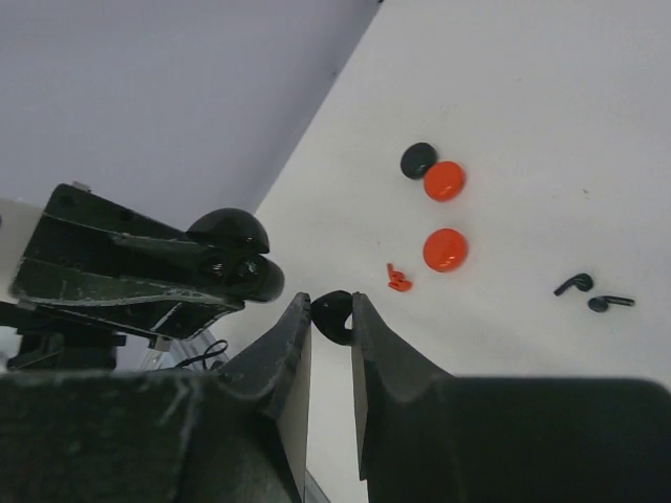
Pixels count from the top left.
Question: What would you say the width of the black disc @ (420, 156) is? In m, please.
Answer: Best guess: 0.047m.

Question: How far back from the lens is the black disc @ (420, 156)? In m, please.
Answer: Roughly 0.510m from the viewpoint.

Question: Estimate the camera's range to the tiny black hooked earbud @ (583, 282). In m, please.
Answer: 0.352m.

